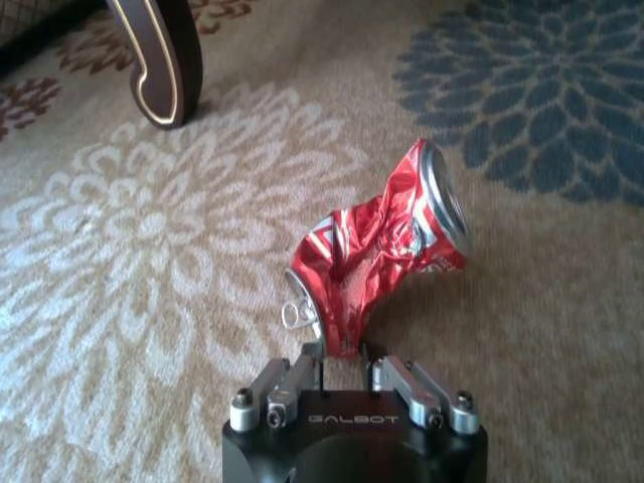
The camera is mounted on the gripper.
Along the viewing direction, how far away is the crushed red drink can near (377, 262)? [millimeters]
179
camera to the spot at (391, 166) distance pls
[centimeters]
32
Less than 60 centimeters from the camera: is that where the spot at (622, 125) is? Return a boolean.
true
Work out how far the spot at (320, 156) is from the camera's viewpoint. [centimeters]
35
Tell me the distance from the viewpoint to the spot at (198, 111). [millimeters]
448
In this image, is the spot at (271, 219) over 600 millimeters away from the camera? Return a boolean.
false
